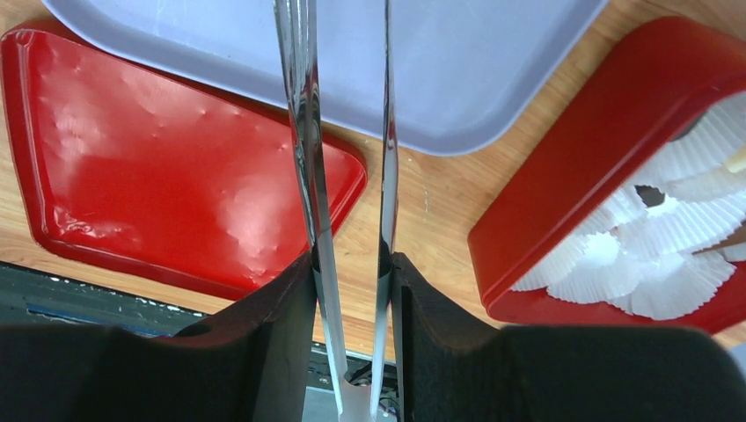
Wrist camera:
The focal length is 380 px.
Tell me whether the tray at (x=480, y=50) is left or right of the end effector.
right
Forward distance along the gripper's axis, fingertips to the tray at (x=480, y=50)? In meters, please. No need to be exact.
0.09
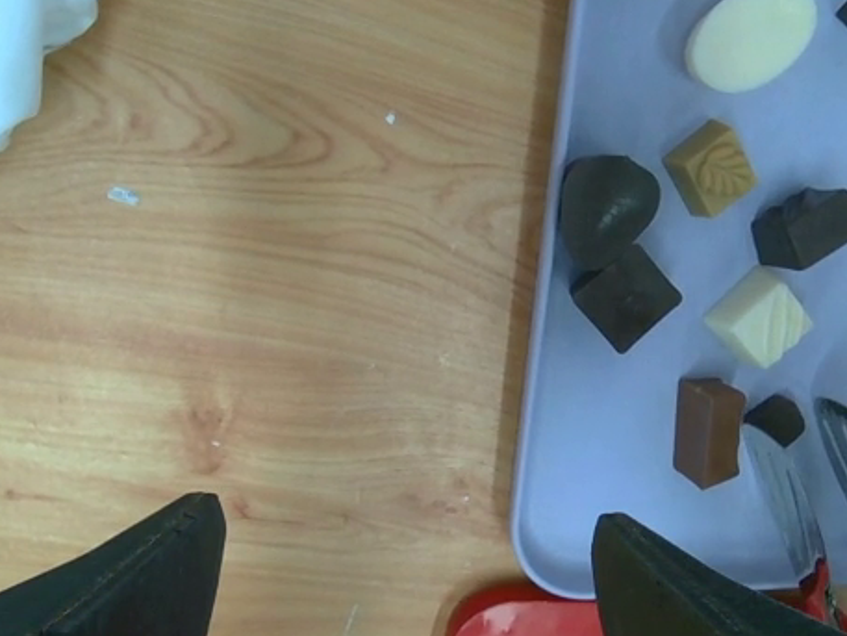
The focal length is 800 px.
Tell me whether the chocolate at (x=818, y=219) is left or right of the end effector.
right
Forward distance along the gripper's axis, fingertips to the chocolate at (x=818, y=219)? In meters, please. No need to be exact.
0.13
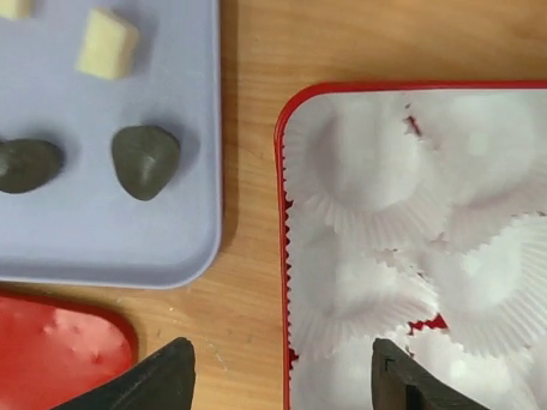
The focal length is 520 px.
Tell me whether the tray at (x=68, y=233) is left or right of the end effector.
left
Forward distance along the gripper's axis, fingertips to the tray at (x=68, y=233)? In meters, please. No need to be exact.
0.11
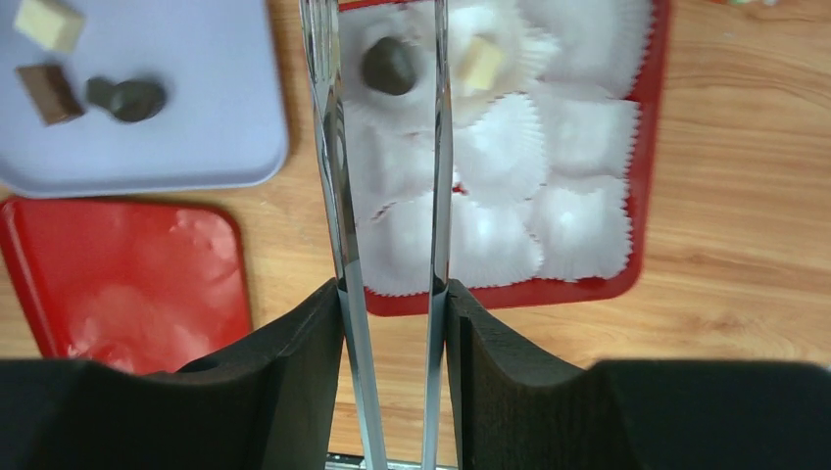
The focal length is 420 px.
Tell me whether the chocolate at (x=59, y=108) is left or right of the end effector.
left
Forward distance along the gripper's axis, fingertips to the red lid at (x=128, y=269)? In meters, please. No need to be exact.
0.11
